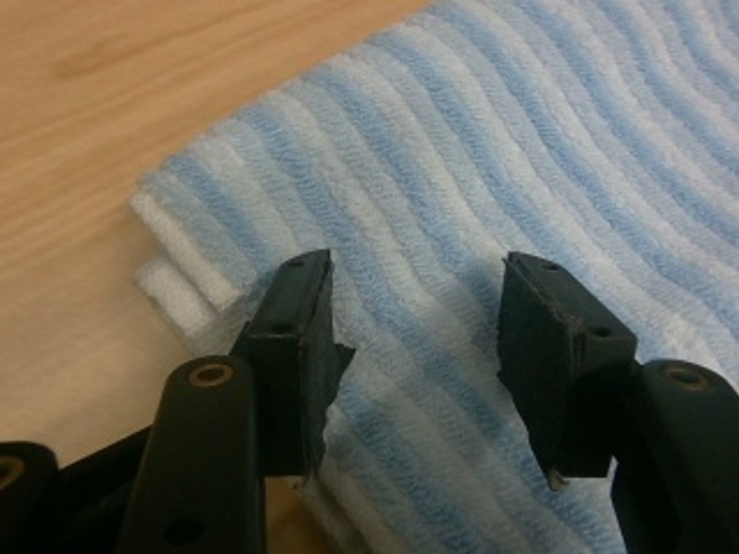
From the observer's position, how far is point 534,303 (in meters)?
0.085

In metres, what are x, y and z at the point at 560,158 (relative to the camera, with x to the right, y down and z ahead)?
(0.051, -0.032, 0.132)

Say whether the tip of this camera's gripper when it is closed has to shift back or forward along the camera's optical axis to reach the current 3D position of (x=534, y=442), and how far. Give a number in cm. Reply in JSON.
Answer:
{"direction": "back", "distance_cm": 2.9}

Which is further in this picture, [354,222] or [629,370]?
[354,222]

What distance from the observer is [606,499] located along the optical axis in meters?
0.093

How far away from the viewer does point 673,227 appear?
130 mm

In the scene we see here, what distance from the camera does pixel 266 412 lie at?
73 millimetres

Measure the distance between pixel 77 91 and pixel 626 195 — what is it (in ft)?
0.484

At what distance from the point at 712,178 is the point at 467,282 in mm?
88

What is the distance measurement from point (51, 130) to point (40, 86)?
1.4 cm

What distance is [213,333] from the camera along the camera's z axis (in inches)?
3.76

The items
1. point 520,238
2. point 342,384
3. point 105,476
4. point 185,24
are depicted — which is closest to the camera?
point 105,476

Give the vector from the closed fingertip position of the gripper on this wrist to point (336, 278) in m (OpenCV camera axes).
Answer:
(-0.017, -0.007, -0.009)

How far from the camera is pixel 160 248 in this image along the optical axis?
0.352 feet

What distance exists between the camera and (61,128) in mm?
127

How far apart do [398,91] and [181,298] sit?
70 millimetres

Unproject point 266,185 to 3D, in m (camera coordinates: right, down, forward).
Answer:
(-0.022, -0.019, 0.106)

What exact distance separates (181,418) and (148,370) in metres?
0.055

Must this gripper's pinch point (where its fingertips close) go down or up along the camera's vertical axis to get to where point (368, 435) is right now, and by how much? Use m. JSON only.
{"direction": "down", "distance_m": 0.022}

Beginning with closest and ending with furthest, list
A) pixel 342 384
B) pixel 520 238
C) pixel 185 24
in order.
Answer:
pixel 342 384
pixel 520 238
pixel 185 24

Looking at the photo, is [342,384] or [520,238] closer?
[342,384]

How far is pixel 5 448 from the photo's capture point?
0.059m

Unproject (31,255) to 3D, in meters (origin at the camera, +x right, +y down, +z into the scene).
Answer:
(-0.078, -0.005, 0.116)

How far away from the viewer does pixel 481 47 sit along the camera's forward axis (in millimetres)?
136

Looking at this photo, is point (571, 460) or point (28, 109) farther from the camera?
point (28, 109)

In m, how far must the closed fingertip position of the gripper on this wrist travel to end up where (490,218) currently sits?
0.029

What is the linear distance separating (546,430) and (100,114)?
0.422 ft
